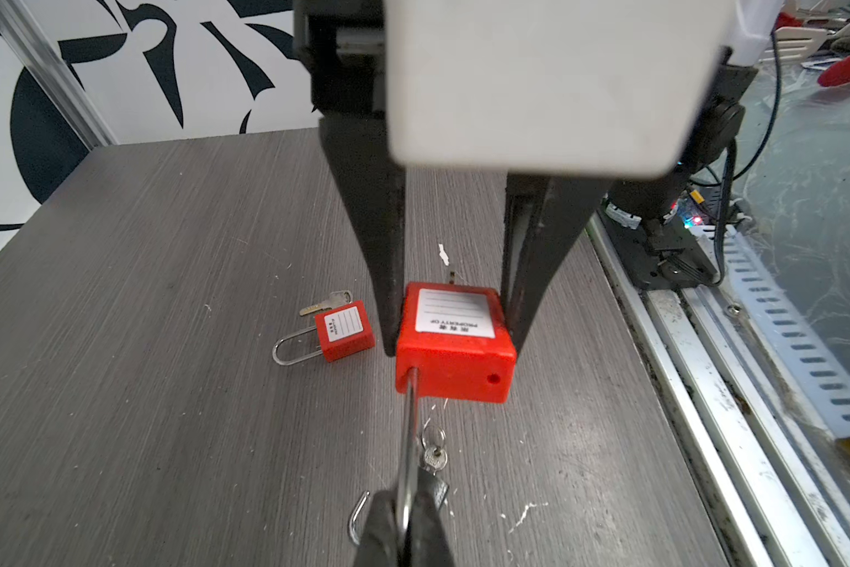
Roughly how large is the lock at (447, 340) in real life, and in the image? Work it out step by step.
Actual size ≈ 3.7 cm
Endpoints: (399, 337), (514, 346)
Size in the image = √((514 − 399)² + (346 − 337)²) = 115 px
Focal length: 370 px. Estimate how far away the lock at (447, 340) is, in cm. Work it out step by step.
Depth = focal length × actual size ÷ size in the image = 370 × 3.7 ÷ 115 = 11.9 cm
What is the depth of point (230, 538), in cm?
25.2
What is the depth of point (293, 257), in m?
0.412
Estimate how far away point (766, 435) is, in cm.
26.1
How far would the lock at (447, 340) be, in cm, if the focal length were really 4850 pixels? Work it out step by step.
Depth = focal length × actual size ÷ size in the image = 4850 × 3.7 ÷ 115 = 156.0 cm
